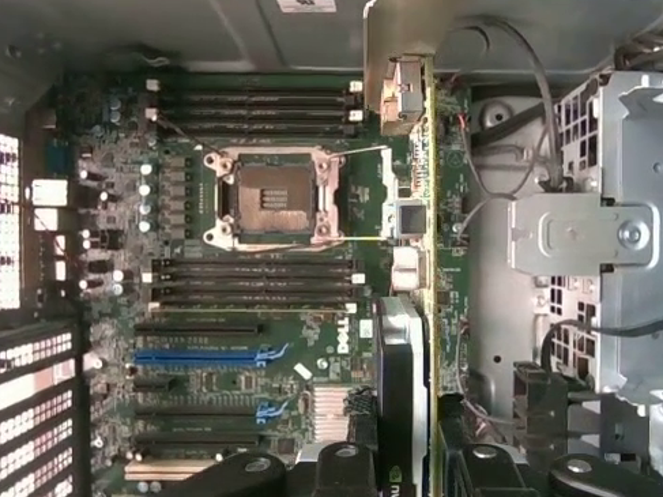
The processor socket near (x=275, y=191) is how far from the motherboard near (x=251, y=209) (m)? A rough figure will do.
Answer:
0.02
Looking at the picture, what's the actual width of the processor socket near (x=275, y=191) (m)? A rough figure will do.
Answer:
0.09
